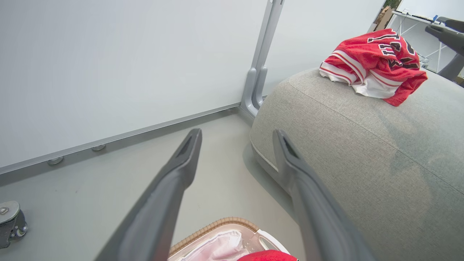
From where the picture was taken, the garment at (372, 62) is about 0.355 m away.
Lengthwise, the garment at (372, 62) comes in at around 0.181 m.
